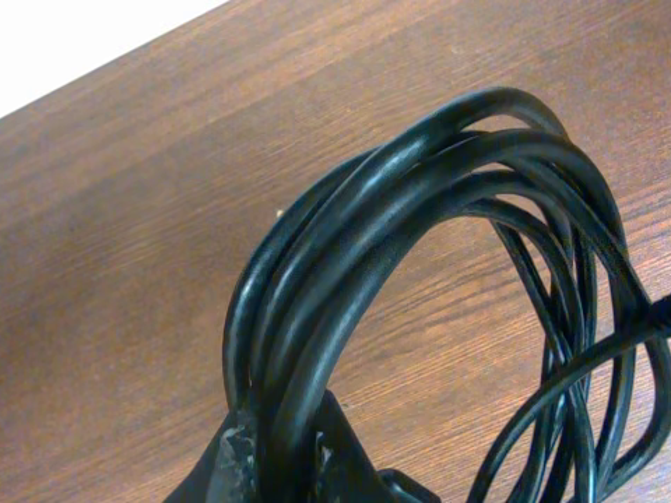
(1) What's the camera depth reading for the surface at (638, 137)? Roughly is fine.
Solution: Somewhere near 15in.
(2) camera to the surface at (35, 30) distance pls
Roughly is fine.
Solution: 17in.
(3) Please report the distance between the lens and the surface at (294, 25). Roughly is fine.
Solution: 18in.
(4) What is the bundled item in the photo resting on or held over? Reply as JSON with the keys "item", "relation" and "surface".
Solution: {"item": "coiled black cable", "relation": "on or just above", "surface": "brown wood-grain surface"}
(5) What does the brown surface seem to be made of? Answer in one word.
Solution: Wood
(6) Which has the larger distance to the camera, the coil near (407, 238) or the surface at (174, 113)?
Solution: That's the surface at (174, 113).
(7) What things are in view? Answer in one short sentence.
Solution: A coiled black cable, a brown wood-grain surface, dark gripper parts at the bottom edge and a plain white area in the top left corner are in view.
